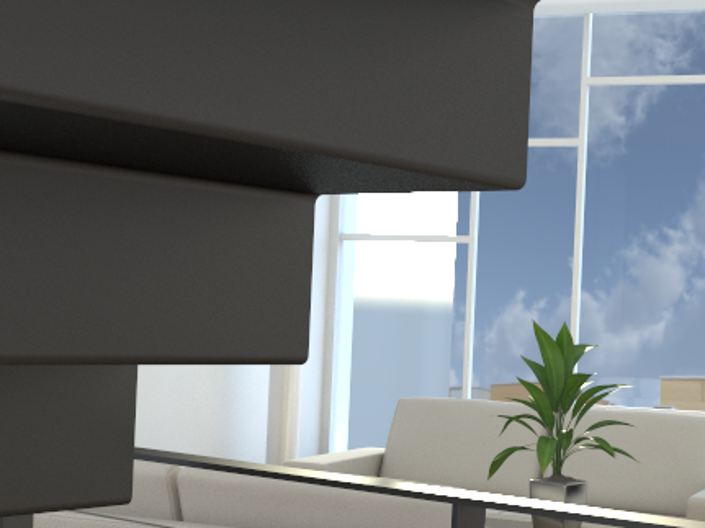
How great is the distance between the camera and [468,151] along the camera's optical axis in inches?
47.3

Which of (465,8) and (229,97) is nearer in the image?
(229,97)

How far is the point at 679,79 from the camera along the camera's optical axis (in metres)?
6.95

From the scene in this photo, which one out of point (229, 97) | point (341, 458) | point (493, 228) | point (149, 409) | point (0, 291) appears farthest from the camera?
point (493, 228)

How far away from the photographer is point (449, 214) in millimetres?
7409

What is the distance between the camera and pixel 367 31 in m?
1.10

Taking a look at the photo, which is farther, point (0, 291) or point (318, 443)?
point (318, 443)

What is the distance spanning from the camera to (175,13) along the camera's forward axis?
0.94 m

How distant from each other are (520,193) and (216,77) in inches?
250

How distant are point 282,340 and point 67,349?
260 millimetres

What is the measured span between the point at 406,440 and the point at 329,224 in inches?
90.2

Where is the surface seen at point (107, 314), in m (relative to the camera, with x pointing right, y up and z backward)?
(-0.21, -0.04, -1.22)

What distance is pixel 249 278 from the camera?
1353mm

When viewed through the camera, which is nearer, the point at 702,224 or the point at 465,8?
the point at 465,8

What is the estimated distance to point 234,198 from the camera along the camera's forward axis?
1337 millimetres

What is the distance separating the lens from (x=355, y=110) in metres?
1.09

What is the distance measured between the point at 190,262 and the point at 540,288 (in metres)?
6.00

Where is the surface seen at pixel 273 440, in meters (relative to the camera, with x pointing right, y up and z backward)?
(-0.36, -0.80, -6.56)

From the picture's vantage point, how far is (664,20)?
7020mm

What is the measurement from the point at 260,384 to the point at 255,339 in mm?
5601

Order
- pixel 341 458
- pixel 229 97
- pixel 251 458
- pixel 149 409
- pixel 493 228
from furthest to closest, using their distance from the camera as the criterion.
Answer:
pixel 493 228, pixel 251 458, pixel 149 409, pixel 341 458, pixel 229 97

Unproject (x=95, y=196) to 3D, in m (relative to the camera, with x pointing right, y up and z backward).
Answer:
(-0.21, 0.06, -1.21)

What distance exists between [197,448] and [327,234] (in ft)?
5.41
